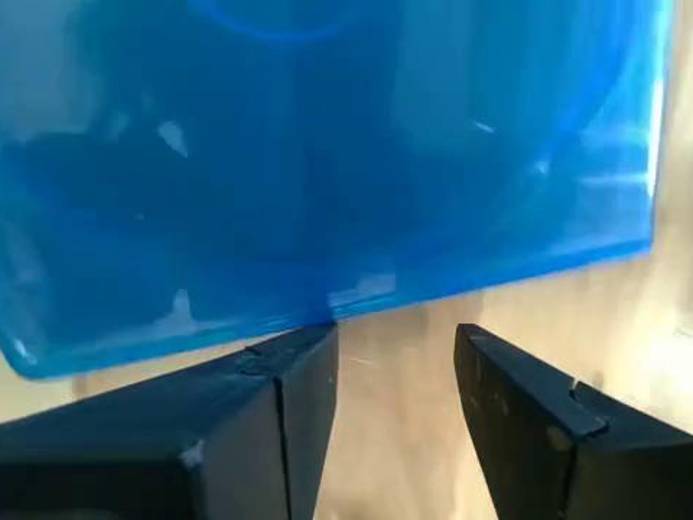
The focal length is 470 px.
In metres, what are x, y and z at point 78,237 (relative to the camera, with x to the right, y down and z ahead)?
(-0.054, -0.005, 0.095)

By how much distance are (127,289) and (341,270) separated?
4.6 centimetres

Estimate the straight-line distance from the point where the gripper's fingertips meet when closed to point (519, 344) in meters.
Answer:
0.034

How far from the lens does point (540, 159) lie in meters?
0.097

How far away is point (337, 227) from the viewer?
0.325 feet

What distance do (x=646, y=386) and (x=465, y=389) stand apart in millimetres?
68

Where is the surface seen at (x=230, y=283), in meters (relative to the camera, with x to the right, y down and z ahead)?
(-0.025, 0.005, 0.102)

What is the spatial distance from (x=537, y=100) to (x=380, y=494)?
0.111 m

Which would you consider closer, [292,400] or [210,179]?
[292,400]

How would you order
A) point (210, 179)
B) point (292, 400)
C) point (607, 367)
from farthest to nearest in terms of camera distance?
point (607, 367) → point (210, 179) → point (292, 400)

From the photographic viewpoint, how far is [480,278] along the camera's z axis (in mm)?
107

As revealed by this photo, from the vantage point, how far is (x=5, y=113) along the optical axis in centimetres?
8.5

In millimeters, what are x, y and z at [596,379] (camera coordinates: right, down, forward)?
(69, 33, 125)

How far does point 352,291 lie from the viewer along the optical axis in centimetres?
10.5

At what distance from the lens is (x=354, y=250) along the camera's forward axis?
0.333 feet

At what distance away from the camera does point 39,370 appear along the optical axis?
10.5 cm

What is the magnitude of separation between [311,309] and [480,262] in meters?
0.040

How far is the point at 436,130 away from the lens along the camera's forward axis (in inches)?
3.63

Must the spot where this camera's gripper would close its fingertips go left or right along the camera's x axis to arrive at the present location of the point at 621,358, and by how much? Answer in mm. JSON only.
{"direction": "right", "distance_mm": 62}

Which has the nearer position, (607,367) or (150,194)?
(150,194)

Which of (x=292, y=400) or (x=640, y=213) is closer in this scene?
(x=292, y=400)

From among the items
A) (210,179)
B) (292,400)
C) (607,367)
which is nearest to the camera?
(292,400)

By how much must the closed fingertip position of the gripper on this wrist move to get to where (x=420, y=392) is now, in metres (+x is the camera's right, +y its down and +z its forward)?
(0.007, 0.016, 0.012)

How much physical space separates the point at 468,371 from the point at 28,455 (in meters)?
0.076

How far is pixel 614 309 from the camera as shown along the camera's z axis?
117mm

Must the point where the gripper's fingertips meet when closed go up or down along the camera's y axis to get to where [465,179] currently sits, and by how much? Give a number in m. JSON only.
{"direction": "up", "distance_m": 0.036}

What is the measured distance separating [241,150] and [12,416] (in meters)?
0.090
